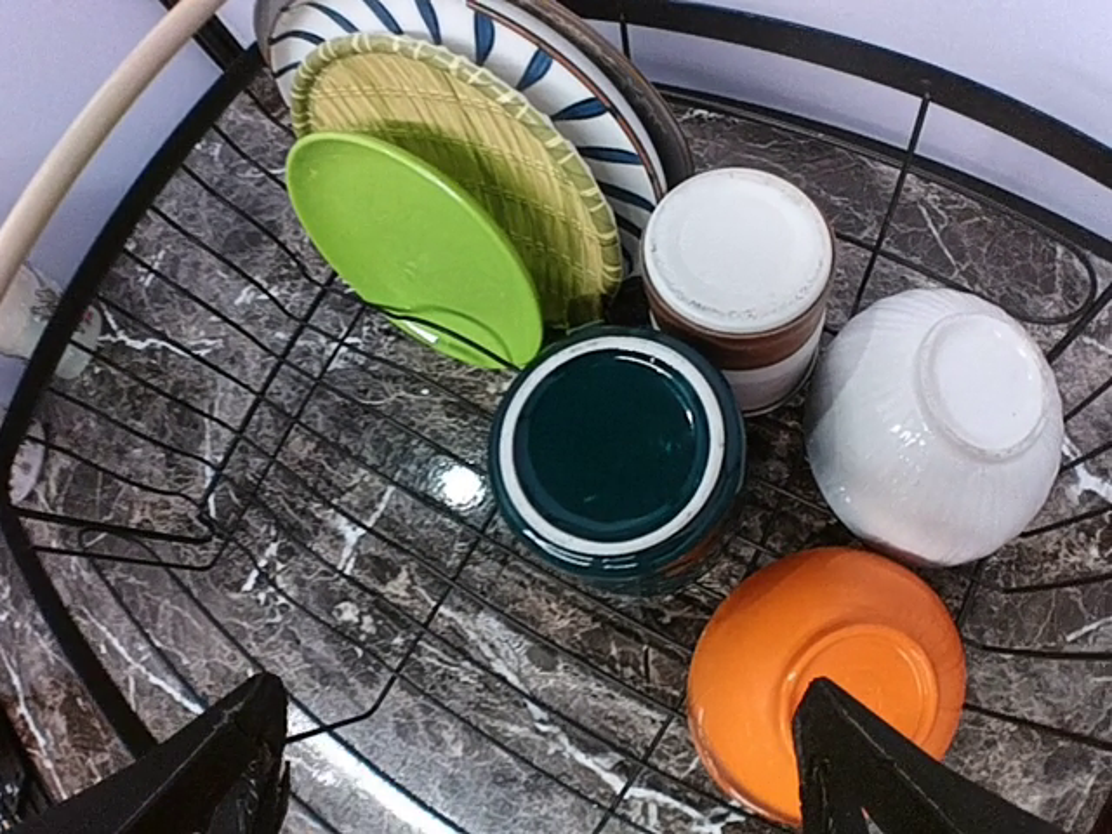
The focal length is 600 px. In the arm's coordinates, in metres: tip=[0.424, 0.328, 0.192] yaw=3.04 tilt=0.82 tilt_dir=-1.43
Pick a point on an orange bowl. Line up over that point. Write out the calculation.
Orange bowl: pixel (843, 615)
Spot straight below the gripper: (642, 659)
Error right in the picture ≈ 0.076 m
Error up in the picture ≈ 0.014 m
Picture right, in the arm's axes = (cos(yaw), sin(yaw)) = (cos(3.04), sin(3.04)) = (-0.995, 0.101)
Picture up, in the arm's axes = (-sin(yaw), cos(yaw)) = (-0.101, -0.995)
Move = error right × picture right + error up × picture up = 0.076 × (-0.995, 0.101) + 0.014 × (-0.101, -0.995) = (-0.077, -0.006) m
Goal = tip + move = (0.424, 0.328) + (-0.077, -0.006) = (0.347, 0.322) m
Distance to move = √((-0.077)² + (-0.006)²) = 0.077 m
Already lined up (within 0.02 m)? 0.077 ≥ 0.02, so no
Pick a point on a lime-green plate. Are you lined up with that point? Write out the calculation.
Lime-green plate: pixel (391, 225)
Spot straight below the gripper: (642, 659)
Error right in the picture ≈ -0.095 m
Error up in the picture ≈ 0.189 m
Picture right, in the arm's axes = (cos(yaw), sin(yaw)) = (cos(3.04), sin(3.04)) = (-0.995, 0.101)
Picture up, in the arm's axes = (-sin(yaw), cos(yaw)) = (-0.101, -0.995)
Move = error right × picture right + error up × picture up = -0.095 × (-0.995, 0.101) + 0.189 × (-0.101, -0.995) = (0.075, -0.198) m
Goal = tip + move = (0.424, 0.328) + (0.075, -0.198) = (0.499, 0.130) m
Distance to move = √(0.075² + (-0.198)²) = 0.212 m
Lined up (within 0.02 m)? 0.212 ≥ 0.02, so no
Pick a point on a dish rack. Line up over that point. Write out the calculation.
Dish rack: pixel (261, 452)
Spot straight below the gripper: (642, 659)
Error right in the picture ≈ -0.230 m
Error up in the picture ≈ 0.115 m
Picture right, in the arm's axes = (cos(yaw), sin(yaw)) = (cos(3.04), sin(3.04)) = (-0.995, 0.101)
Picture up, in the arm's axes = (-sin(yaw), cos(yaw)) = (-0.101, -0.995)
Move = error right × picture right + error up × picture up = -0.230 × (-0.995, 0.101) + 0.115 × (-0.101, -0.995) = (0.217, -0.138) m
Goal = tip + move = (0.424, 0.328) + (0.217, -0.138) = (0.641, 0.190) m
Distance to move = √(0.217² + (-0.138)²) = 0.257 m
Already lined up (within 0.02 m)? 0.257 ≥ 0.02, so no
